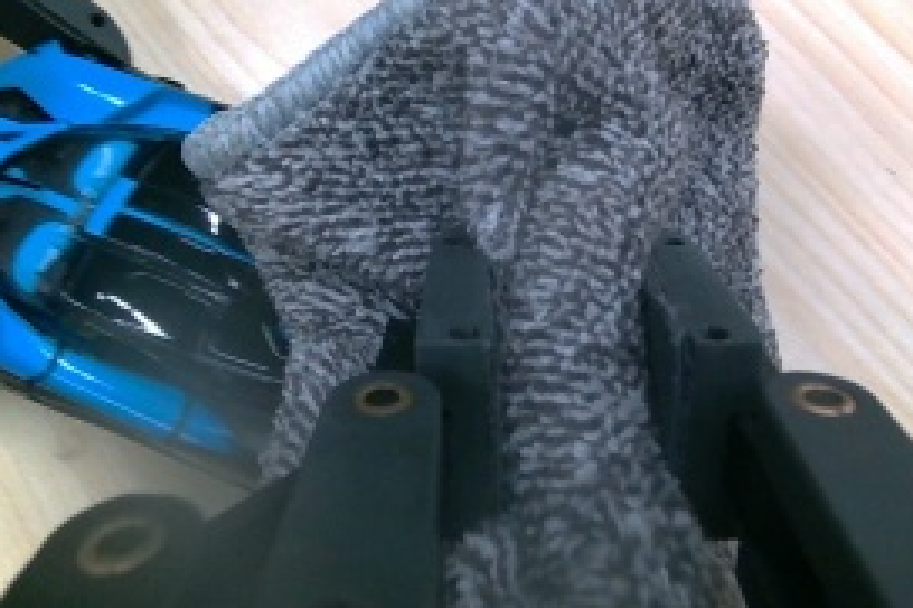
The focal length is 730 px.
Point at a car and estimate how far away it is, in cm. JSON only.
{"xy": [41, 260], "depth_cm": 13.0}
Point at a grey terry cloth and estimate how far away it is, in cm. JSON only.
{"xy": [525, 112], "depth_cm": 9.1}
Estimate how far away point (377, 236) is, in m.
0.096
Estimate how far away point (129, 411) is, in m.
0.122
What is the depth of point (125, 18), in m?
0.184
